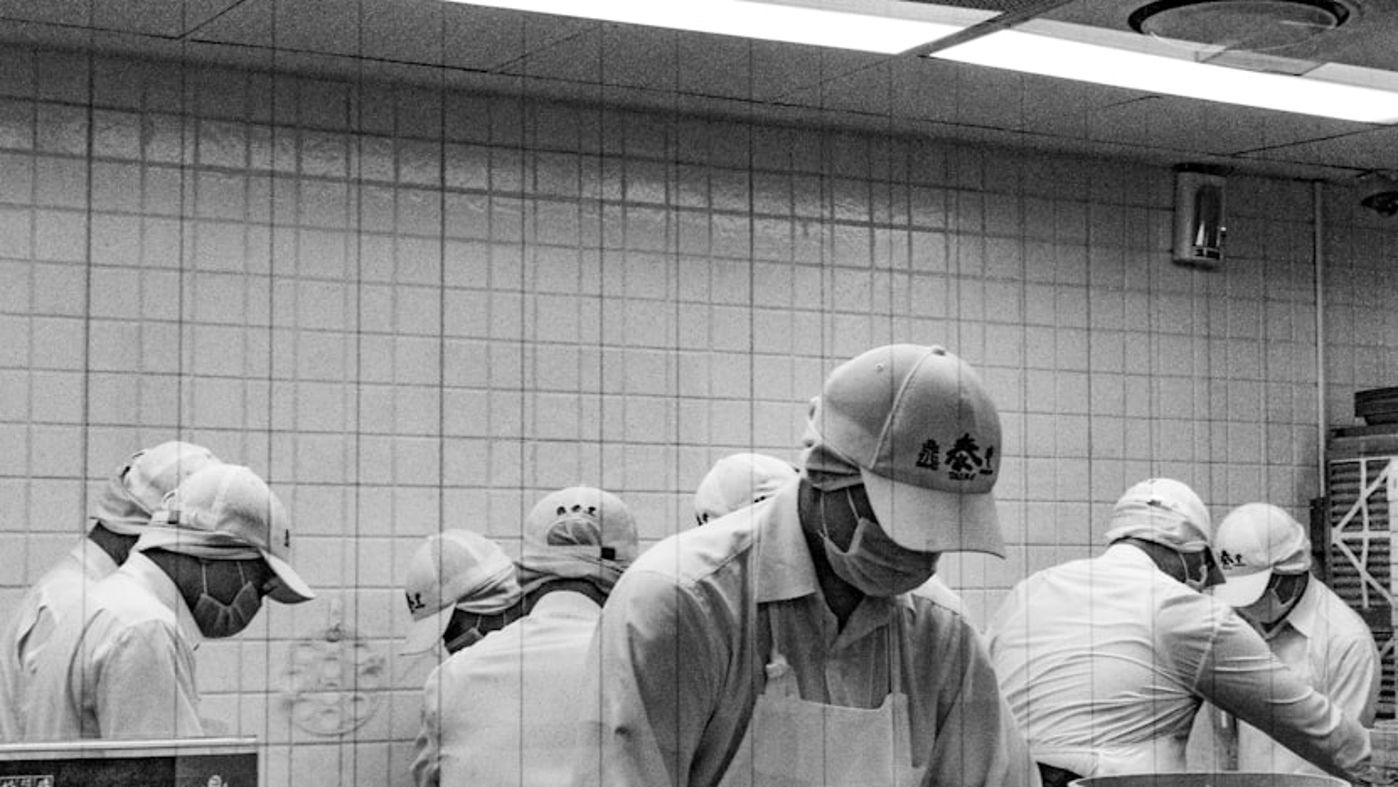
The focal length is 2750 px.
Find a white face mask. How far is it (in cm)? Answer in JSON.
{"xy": [875, 558], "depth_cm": 286.4}
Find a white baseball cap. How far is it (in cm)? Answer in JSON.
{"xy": [918, 445], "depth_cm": 282.2}
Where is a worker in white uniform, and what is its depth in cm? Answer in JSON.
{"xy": [817, 668], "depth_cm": 289.1}
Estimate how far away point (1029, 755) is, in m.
3.025
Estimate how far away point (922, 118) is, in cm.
294.9
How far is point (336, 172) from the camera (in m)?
2.652
